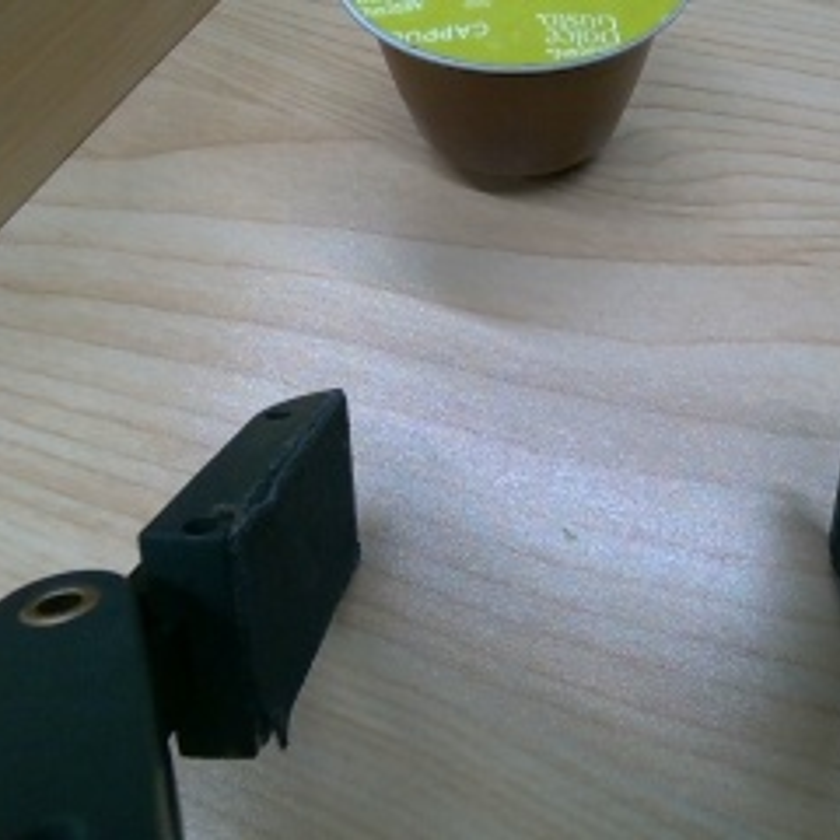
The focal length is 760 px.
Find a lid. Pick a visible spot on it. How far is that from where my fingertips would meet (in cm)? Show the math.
Where the fingertips would meet: at (594, 464), depth ≈ 11.2 cm
Lid: at (516, 36), depth ≈ 10.2 cm
Ahead = object depth - fingertip depth = 10.2 - 11.2 = -1.0 cm
Right of the fingertips ≈ -1.1 cm
Down from the fingertips ≈ -5.8 cm
Total distance = sqrt(ahead^2 + right^2 + down^2) = sqrt((-1.0)^2 + (-1.1)^2 + (-5.8)^2) = 6.0 cm
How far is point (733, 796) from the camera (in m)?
0.090
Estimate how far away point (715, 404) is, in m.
0.116
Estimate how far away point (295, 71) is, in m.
0.152
